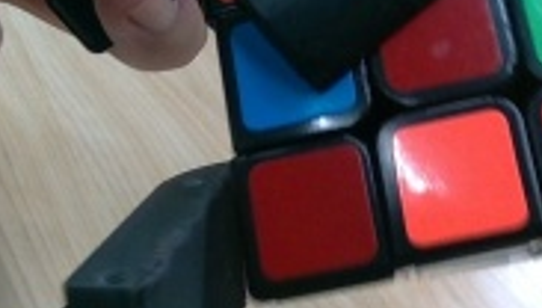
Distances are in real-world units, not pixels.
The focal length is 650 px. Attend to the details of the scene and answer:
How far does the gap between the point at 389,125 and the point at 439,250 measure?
14mm

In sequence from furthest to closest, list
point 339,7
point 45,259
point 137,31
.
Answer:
point 45,259, point 137,31, point 339,7

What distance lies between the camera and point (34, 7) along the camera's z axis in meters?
0.174

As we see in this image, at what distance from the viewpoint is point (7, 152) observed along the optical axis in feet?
0.925

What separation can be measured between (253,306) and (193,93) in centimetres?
17.9

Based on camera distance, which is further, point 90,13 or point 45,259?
point 45,259

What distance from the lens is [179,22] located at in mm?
133

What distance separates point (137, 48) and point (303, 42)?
7.8 centimetres

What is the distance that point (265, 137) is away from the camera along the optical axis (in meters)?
0.070

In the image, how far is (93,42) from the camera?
0.146 m

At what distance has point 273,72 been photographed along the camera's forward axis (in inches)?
2.75

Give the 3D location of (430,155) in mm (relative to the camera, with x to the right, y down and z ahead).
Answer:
(16, 0, 64)

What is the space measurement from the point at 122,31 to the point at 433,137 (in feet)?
0.265

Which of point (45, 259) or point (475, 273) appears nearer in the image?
point (45, 259)

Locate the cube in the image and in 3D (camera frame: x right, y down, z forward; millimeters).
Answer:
[472,152], at (20, 0, 63)

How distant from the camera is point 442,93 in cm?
6.5

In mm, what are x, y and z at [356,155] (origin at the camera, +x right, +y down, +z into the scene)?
(9, 0, 67)

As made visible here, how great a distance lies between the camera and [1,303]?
0.702ft
